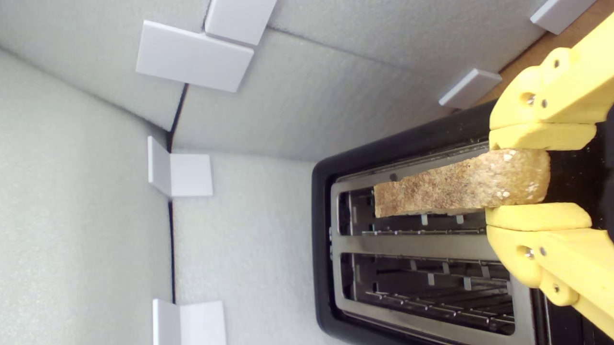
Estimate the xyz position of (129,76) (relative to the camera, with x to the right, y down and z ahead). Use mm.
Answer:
(-218, -118, 434)

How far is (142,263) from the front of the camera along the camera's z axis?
41.0 cm

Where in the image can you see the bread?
(460, 190)

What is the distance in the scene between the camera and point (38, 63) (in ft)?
1.30

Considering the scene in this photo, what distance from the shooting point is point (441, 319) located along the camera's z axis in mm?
297

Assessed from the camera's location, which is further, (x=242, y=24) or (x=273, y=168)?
(x=273, y=168)

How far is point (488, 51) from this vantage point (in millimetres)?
461

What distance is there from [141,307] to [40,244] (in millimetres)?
122

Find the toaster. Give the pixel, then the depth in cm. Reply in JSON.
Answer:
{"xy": [336, 249], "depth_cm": 42.3}

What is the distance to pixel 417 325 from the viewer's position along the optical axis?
0.31 m

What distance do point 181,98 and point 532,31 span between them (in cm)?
45.1

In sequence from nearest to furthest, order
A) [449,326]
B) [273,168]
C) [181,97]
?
[449,326], [181,97], [273,168]

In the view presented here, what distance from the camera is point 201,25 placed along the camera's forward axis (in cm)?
38.6

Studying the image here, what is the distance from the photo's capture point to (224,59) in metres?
0.42

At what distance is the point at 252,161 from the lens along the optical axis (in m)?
0.61

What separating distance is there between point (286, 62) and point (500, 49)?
10.62 inches

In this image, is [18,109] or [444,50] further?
[444,50]

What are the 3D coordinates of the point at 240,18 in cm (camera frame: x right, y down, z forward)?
(-7.0, -16.3, 37.8)

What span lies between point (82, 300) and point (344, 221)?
0.922 ft
